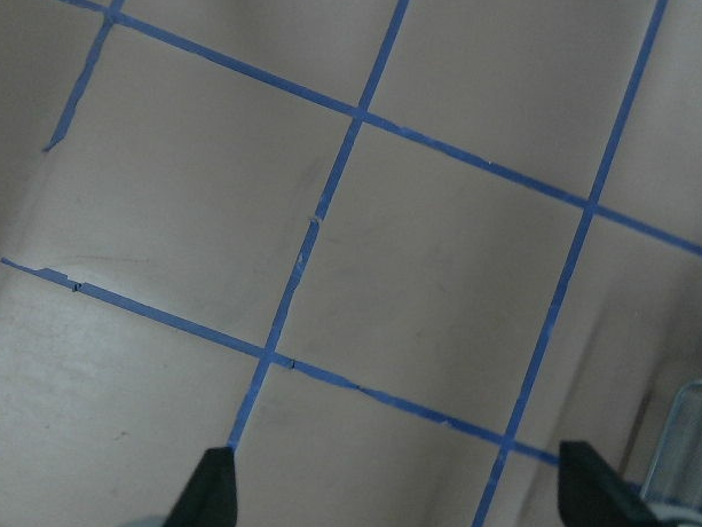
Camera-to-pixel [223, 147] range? about 48.7 cm
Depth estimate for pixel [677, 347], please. about 50.8 cm
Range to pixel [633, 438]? about 50.4 cm
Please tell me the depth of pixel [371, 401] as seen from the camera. about 49.1 cm
